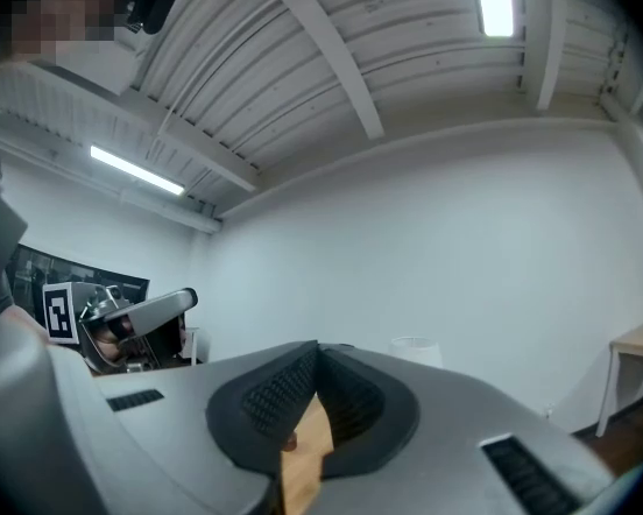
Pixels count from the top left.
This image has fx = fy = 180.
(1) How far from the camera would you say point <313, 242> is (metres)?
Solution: About 1.652 metres from the camera.
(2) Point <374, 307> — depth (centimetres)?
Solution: Estimated at 125.5 centimetres.
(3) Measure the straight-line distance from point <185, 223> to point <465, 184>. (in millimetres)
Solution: About 3550 millimetres.
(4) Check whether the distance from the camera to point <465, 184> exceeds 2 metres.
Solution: no
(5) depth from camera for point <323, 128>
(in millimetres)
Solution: 1585 millimetres from the camera.
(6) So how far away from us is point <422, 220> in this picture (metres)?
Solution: Depth: 1.185 metres.
